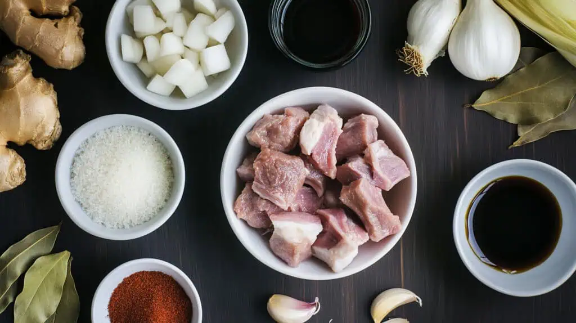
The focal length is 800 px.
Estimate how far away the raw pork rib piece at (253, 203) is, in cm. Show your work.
Edges: (237, 197), (271, 227)
Real size ≈ 3.4 cm
Apparent size = √((271 − 237)² + (227 − 197)²) = 45 px
Depth = focal length × real size / apparent size = 800 × 3.4 / 45 = 60.4 cm
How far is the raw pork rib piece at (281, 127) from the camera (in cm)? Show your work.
Edges: (246, 137), (309, 114)
Real size ≈ 5.0 cm
Apparent size = √((309 − 246)² + (137 − 114)²) = 67 px
Depth = focal length × real size / apparent size = 800 × 5.0 / 67 = 59.7 cm
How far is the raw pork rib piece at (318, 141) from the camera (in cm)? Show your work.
Edges: (328, 105), (319, 170)
Real size ≈ 4.8 cm
Apparent size = √((328 − 319)² + (170 − 105)²) = 66 px
Depth = focal length × real size / apparent size = 800 × 4.8 / 66 = 58.2 cm
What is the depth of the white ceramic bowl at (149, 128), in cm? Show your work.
Edges: (54, 176), (185, 176)
Real size ≈ 9.9 cm
Apparent size = 185 − 54 = 131 px
Depth = focal length × real size / apparent size = 800 × 9.9 / 131 = 60.5 cm
